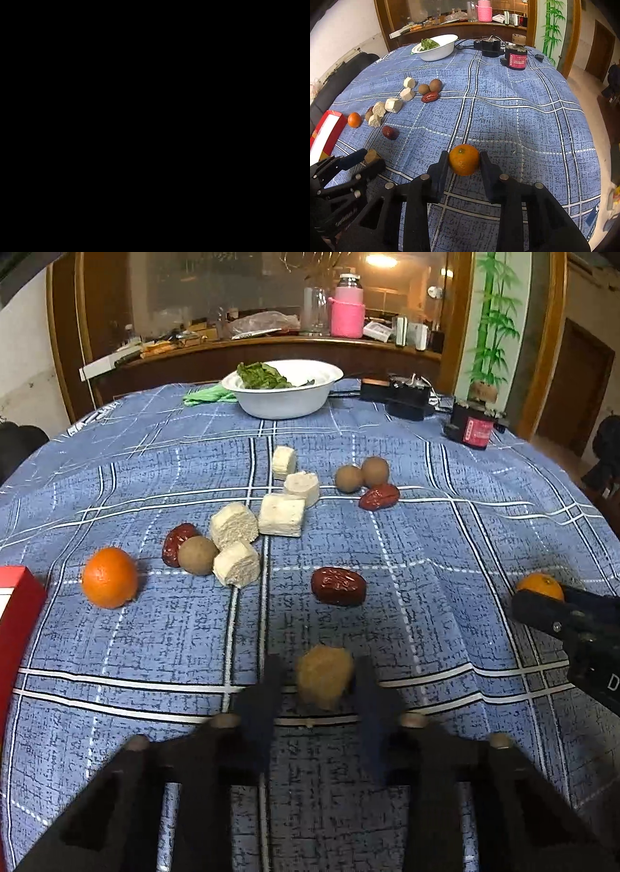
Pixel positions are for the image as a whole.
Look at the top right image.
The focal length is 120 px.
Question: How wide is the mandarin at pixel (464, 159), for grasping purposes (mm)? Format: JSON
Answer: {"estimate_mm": 29}

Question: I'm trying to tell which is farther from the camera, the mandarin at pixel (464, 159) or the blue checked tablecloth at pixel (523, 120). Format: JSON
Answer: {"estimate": "blue checked tablecloth"}

